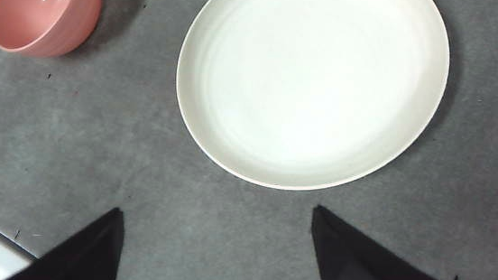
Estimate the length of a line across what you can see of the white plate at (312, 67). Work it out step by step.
Actual span ≈ 19.9 cm
Edge pixels: (178, 102), (445, 35)
Span in the image = √((445 − 178)² + (102 − 35)²) = 275 px
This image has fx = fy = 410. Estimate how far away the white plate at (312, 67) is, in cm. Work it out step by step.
Distance from the camera = focal length × actual span / span in the image = 410 × 19.9 / 275 = 29.7 cm
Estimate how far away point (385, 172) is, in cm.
28.5
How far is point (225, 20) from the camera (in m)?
0.355
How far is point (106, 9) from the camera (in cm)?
42.0
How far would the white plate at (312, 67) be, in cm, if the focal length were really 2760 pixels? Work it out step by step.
Distance from the camera = focal length × actual span / span in the image = 2760 × 19.9 / 275 = 199.7 cm
